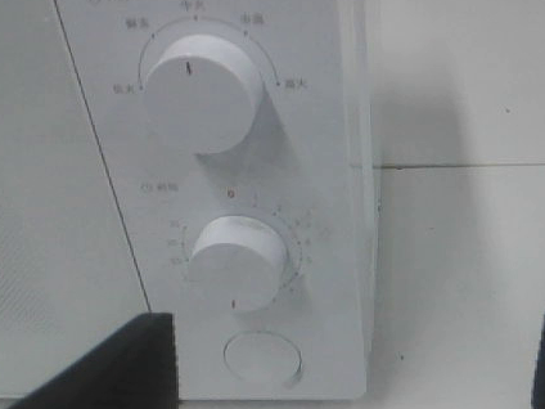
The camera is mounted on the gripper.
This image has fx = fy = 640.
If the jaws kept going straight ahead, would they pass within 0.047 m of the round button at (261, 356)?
nope
